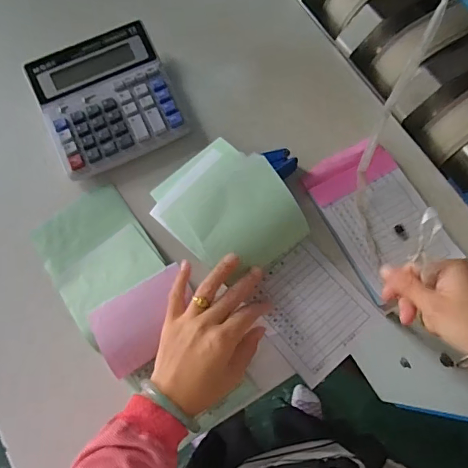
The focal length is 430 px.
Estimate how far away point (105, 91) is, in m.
0.51
